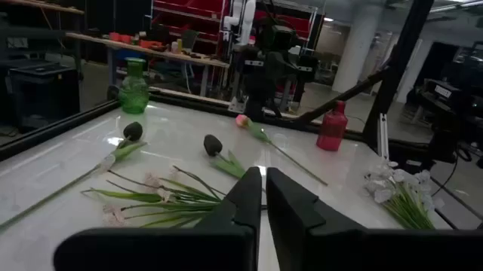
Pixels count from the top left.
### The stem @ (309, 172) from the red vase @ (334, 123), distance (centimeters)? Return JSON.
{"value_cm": 17.7}

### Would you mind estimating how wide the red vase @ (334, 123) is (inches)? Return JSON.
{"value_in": 2.3}

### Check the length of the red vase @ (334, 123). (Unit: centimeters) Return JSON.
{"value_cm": 12.7}

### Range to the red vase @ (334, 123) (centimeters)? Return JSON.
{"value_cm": 61.7}

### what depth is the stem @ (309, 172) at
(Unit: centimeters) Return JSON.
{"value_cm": 51.2}

